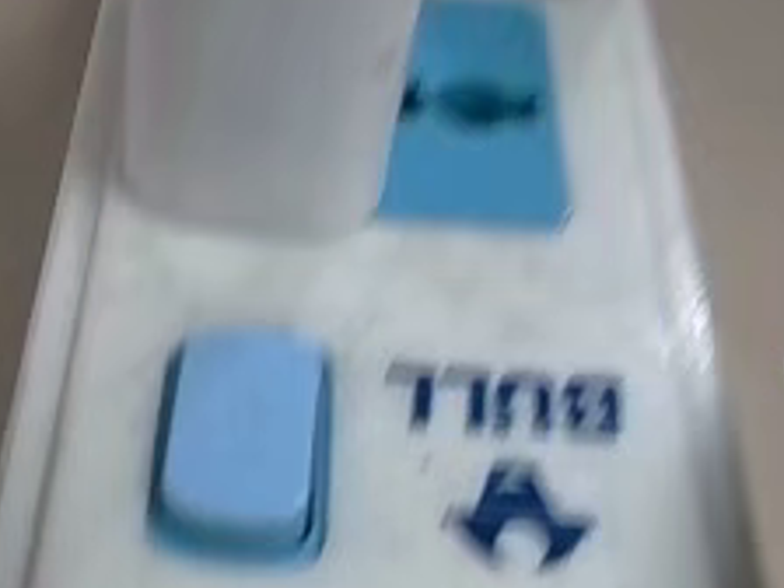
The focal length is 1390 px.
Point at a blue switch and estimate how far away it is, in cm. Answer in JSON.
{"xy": [246, 386], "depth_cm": 10.3}
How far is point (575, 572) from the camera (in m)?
0.10
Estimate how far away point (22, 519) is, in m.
0.10
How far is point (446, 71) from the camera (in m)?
0.13
